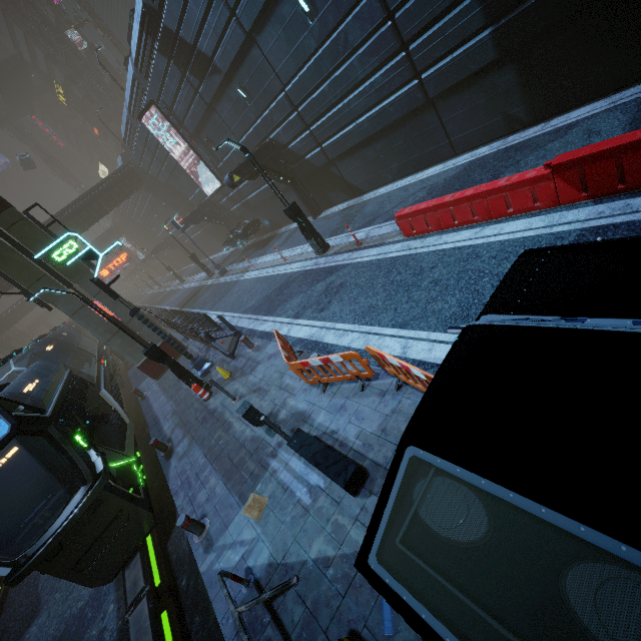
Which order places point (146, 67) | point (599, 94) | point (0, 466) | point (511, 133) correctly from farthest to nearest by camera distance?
point (146, 67)
point (511, 133)
point (599, 94)
point (0, 466)

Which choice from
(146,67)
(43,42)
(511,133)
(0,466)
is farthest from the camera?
(43,42)

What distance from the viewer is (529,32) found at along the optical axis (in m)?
8.59

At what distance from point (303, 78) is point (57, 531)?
55.5ft

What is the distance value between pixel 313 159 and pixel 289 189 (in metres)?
3.89

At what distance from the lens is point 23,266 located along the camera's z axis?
43.3 feet

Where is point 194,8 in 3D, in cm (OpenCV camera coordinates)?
(-555, -1378, 1416)

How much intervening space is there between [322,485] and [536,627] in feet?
13.8

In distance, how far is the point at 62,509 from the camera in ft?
22.2

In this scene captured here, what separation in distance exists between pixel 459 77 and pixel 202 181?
2050 cm

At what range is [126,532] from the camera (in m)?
7.84

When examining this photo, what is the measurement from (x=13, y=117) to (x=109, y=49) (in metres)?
46.5

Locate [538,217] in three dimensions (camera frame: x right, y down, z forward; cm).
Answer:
(479, -226, 705)

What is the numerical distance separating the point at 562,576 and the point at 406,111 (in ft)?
46.1

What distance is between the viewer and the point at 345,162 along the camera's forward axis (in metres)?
16.0

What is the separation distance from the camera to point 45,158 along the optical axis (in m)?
66.9

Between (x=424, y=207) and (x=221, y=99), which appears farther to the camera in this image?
(x=221, y=99)

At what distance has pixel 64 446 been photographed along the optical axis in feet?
24.4

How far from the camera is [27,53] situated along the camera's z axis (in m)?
49.2

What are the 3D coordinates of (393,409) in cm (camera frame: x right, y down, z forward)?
(132, 161, 580)

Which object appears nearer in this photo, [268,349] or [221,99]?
[268,349]

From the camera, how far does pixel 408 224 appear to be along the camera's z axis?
9828 mm

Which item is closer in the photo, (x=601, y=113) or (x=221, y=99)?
(x=601, y=113)
